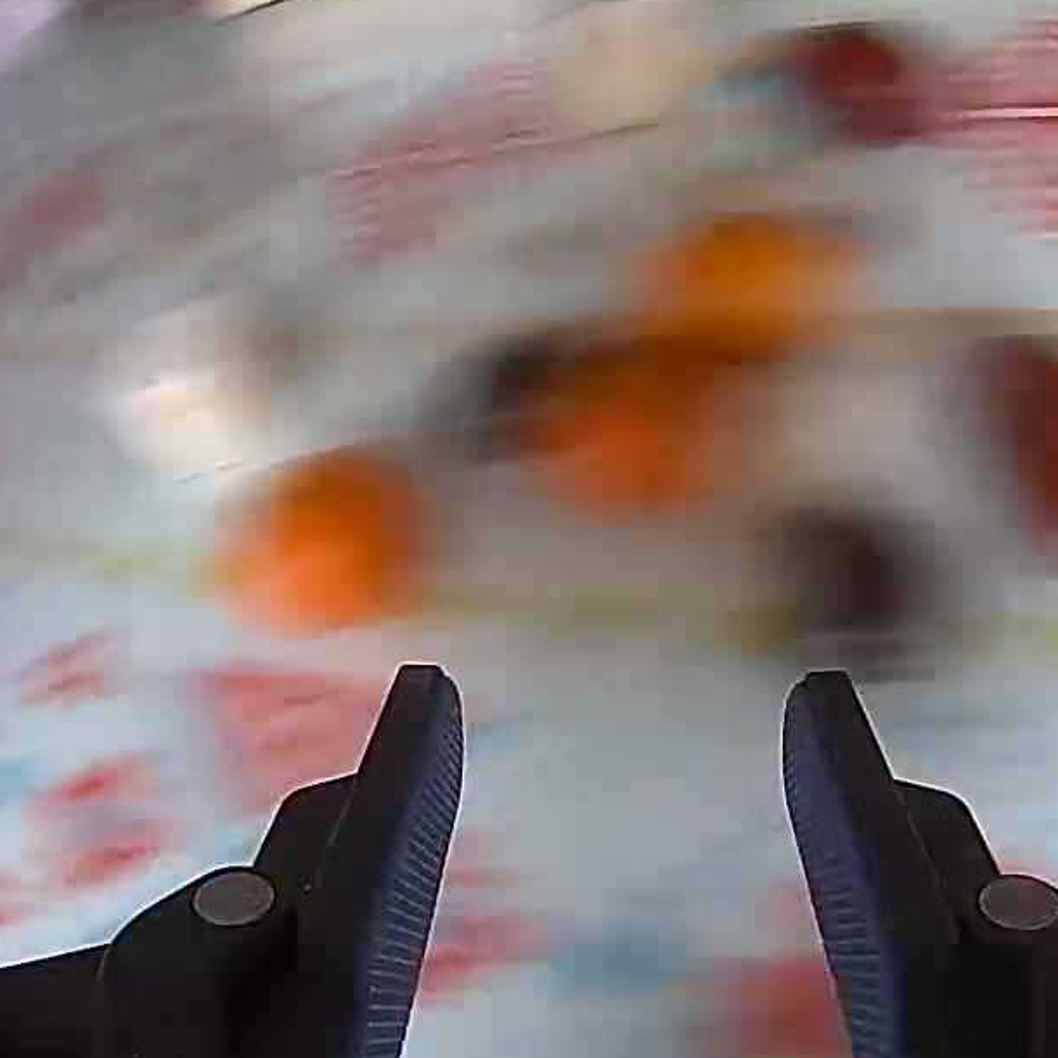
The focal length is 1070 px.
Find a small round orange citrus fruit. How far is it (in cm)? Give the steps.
Location: (317, 551)
Edge pixels: (318, 456), (318, 631)
Size in the image = 631 − 456 = 175 px
Real size ≈ 3.3 cm
Distance = focal length × real size ÷ size in the image = 1070 × 3.3 ÷ 175 = 20.2 cm
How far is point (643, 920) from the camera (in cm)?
15.4
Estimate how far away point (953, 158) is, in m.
0.24
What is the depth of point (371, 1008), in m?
0.07
